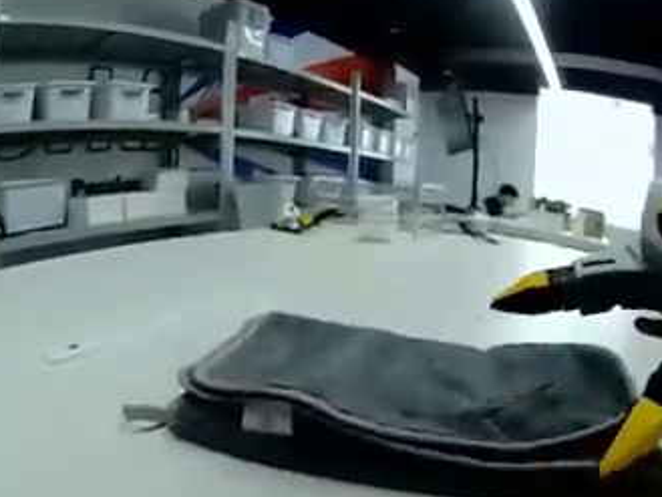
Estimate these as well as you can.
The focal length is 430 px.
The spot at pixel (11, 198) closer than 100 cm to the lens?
No.
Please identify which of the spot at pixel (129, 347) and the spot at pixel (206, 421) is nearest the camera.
The spot at pixel (206, 421).
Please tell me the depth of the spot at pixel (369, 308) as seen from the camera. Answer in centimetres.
54.3 cm.
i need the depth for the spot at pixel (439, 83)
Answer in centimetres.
618.1 cm.
